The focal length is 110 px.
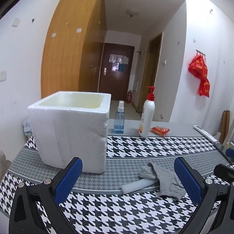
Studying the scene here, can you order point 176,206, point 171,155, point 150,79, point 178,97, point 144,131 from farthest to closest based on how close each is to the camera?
point 150,79, point 178,97, point 144,131, point 171,155, point 176,206

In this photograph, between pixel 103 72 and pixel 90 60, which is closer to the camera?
pixel 90 60

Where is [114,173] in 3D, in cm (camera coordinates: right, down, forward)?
(-0.9, 14.1, 25.4)

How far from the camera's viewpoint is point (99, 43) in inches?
89.78

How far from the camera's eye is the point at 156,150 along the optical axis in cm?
35.6

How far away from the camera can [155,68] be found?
2.108 m

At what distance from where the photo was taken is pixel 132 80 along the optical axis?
12.345 feet

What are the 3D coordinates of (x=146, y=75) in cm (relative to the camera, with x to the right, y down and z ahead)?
(74.3, -109.1, 264.4)

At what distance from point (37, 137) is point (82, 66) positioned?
1384 millimetres

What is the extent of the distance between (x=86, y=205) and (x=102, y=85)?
385.2cm

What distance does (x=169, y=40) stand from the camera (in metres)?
1.421

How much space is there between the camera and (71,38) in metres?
1.051

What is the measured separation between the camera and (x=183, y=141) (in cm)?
42.0

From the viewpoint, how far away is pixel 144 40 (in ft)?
9.058

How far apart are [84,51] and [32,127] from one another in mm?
1400

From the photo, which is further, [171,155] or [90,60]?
[90,60]

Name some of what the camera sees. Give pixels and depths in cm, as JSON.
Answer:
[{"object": "white foam box", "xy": [69, 129], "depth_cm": 19.5}, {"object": "white foam roll", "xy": [137, 185], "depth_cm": 21.0}, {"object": "blue spray bottle", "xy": [119, 120], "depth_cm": 42.4}, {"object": "white pump bottle", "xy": [147, 119], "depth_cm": 39.7}, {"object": "grey knitted glove", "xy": [167, 180], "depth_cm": 21.7}, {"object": "red packet", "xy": [160, 130], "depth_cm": 45.2}]

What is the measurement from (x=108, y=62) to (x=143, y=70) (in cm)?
140.2
